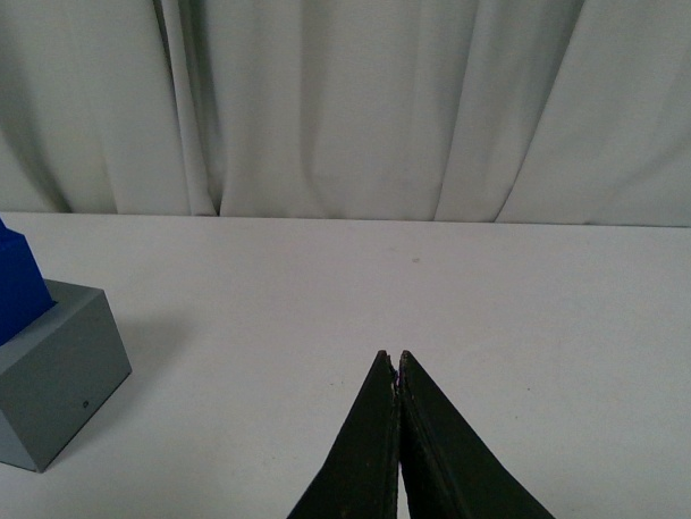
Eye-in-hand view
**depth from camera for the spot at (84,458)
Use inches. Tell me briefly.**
11.5 inches, roughly.

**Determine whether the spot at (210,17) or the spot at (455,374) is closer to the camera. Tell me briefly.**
The spot at (455,374).

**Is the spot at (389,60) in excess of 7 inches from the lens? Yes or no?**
Yes.

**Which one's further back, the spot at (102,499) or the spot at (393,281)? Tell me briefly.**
The farther one is the spot at (393,281).

